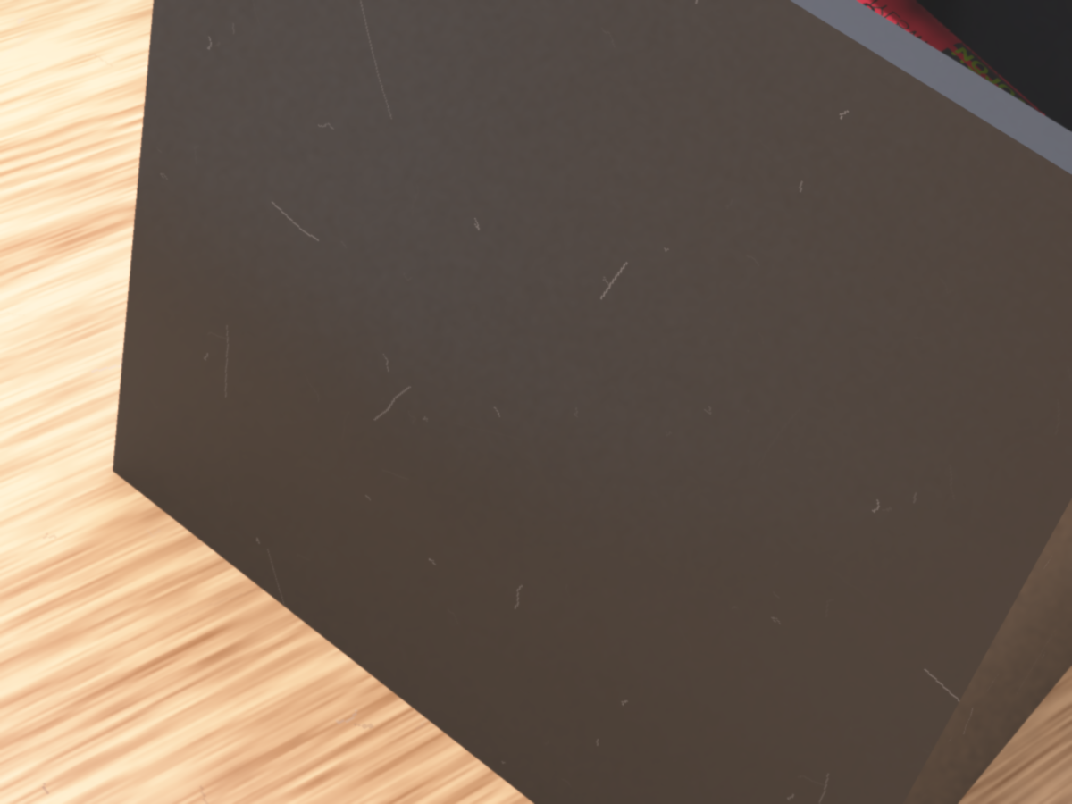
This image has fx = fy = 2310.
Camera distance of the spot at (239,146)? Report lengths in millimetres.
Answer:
About 454 millimeters.
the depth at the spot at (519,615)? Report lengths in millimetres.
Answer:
About 476 millimeters.
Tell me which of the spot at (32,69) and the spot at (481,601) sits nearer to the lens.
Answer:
The spot at (481,601).
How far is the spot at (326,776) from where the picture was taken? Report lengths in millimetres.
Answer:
About 503 millimeters.
